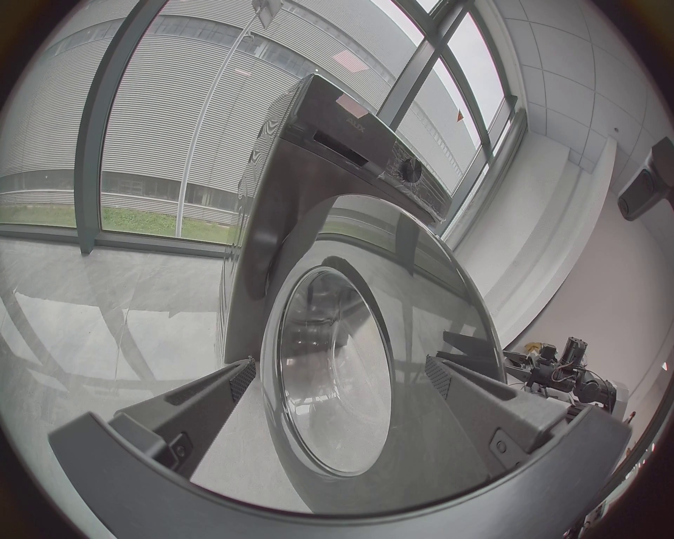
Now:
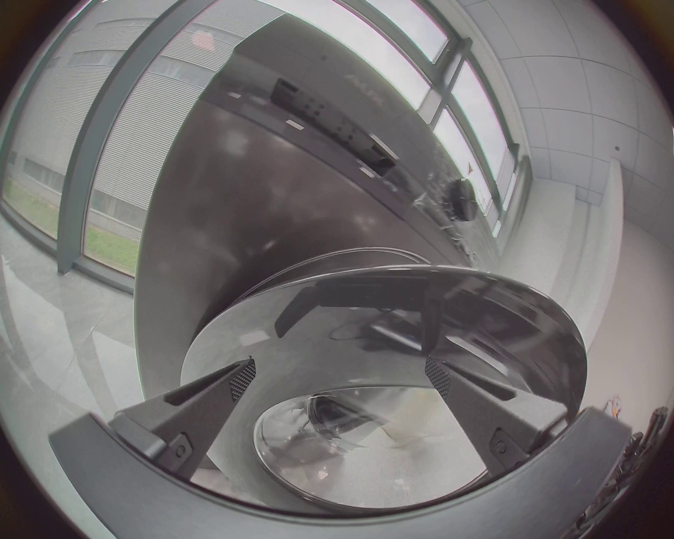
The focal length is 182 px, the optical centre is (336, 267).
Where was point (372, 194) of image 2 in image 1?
[357, 175]
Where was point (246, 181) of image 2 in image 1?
[305, 175]
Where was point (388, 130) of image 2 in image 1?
[365, 145]
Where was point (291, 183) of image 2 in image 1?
[322, 175]
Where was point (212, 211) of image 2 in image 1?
[290, 189]
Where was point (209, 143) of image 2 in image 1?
[289, 160]
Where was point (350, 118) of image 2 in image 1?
[347, 145]
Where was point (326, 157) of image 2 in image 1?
[337, 162]
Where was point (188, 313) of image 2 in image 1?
[275, 234]
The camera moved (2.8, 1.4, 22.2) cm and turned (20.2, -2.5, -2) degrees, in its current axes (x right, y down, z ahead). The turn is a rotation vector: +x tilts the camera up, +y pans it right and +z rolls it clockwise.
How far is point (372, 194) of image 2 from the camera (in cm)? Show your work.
In image 1: (357, 175)
Lens distortion: too large to triangulate
Depth ≈ 16.0 cm
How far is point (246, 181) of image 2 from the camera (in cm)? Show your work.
In image 1: (305, 175)
Lens distortion: too large to triangulate
Depth ≈ 11.8 cm
